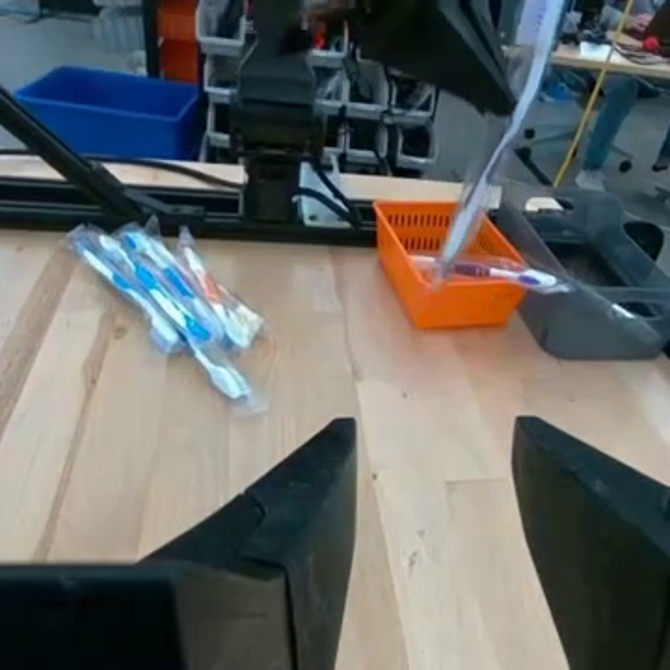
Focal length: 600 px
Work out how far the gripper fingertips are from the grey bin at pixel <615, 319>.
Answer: Roughly 44.6cm.
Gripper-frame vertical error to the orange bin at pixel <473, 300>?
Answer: Shift 9.7cm down.
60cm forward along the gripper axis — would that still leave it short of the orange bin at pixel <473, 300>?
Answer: No.
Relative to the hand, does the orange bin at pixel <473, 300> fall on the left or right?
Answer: I'd say right.
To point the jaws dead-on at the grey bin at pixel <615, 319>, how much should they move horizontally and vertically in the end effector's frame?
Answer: You'd move 19.3cm right and 10.9cm down.
